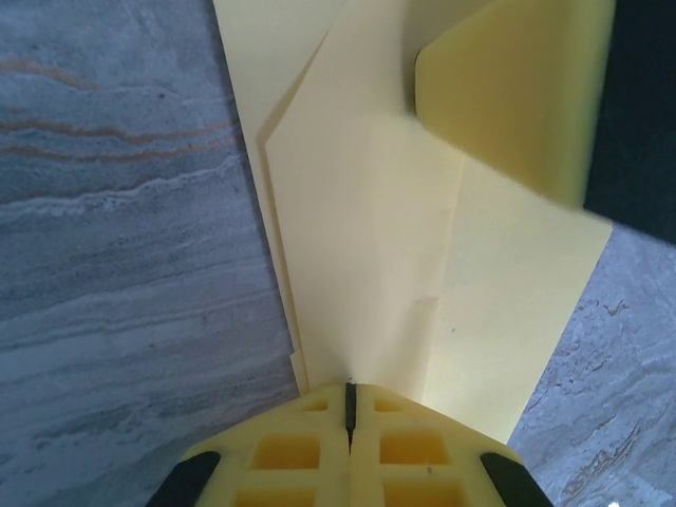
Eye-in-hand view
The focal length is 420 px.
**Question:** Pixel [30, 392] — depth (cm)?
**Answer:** 6.4 cm

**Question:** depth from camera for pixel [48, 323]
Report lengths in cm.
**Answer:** 6.4 cm

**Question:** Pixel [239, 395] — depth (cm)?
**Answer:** 8.2 cm

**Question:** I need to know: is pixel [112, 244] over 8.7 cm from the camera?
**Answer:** no

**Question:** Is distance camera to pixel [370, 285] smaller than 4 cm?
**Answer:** no

